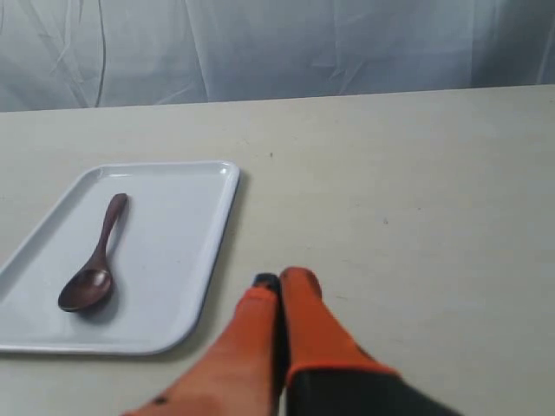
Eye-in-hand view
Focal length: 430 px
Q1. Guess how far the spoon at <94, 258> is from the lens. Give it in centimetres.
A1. 38.9 cm

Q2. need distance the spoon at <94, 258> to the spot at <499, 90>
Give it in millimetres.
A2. 575 mm

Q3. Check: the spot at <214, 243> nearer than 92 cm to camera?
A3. yes

